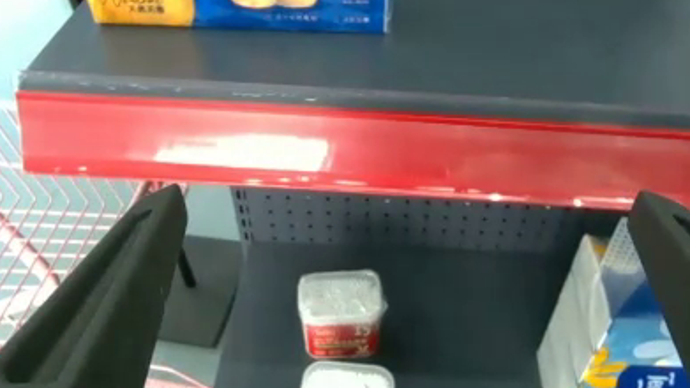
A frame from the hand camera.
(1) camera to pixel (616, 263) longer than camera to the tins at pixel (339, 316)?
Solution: No
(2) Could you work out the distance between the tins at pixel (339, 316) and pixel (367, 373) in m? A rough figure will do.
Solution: That's roughly 0.11 m.
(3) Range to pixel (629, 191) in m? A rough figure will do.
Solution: It's 0.28 m away.
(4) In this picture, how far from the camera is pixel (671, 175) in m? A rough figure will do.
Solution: Depth: 0.27 m.
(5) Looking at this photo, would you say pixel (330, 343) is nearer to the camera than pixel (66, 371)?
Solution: No
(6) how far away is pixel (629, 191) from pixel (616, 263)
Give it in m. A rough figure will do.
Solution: Around 0.22 m, point to point.
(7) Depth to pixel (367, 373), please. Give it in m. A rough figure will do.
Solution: Its depth is about 0.49 m.
